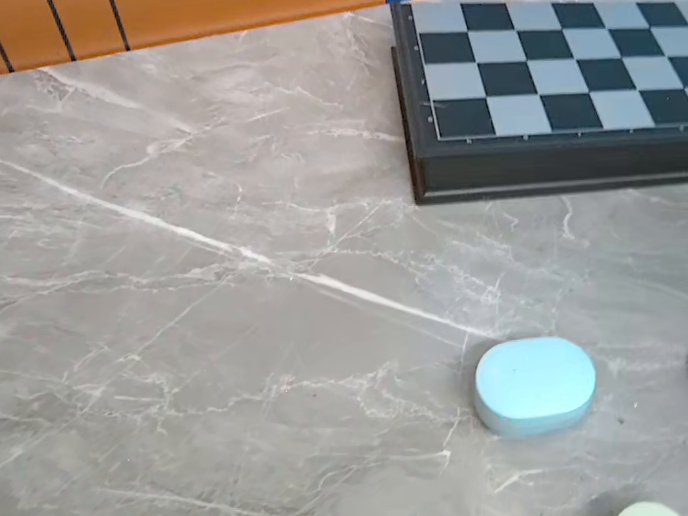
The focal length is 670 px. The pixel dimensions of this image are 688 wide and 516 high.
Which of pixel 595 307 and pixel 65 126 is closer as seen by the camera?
pixel 595 307

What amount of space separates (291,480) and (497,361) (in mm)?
105

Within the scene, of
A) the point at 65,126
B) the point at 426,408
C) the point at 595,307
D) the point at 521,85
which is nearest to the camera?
the point at 426,408

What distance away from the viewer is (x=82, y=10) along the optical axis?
53.8cm

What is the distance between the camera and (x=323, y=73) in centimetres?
51.1

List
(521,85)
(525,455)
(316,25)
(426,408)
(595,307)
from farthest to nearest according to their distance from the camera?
(316,25)
(521,85)
(595,307)
(426,408)
(525,455)

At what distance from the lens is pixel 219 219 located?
1.406ft

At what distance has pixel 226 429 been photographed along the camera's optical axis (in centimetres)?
34.8

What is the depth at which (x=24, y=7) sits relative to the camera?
526mm

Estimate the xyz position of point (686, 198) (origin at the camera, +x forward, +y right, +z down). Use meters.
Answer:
(0.409, 0.228, -0.037)

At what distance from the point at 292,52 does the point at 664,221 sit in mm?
297

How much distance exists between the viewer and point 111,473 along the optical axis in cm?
34.1

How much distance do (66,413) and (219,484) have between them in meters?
0.08

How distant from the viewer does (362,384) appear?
1.156 feet

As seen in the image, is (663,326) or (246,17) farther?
(246,17)

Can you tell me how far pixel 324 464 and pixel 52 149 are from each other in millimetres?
264

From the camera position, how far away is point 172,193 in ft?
1.46

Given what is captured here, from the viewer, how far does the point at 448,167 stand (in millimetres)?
408

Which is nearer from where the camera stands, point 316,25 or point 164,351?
point 164,351

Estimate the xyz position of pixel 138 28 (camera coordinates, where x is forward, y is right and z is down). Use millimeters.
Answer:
(557, -141, -160)

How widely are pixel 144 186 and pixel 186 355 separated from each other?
0.394ft

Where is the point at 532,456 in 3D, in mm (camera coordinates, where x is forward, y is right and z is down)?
(318, 92, 90)

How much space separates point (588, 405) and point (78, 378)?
24.3 cm
